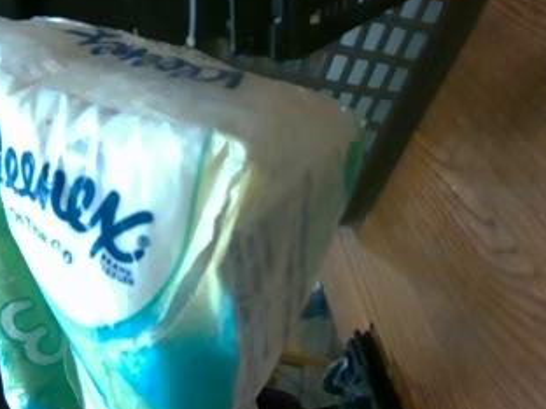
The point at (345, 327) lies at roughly 70.1 cm from the camera.
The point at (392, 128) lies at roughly 63.4 cm from the camera.
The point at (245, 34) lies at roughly 31.7 cm from the camera.
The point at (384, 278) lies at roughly 64.3 cm from the camera.
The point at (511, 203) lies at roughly 48.8 cm from the camera.
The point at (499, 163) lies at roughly 51.1 cm from the camera.
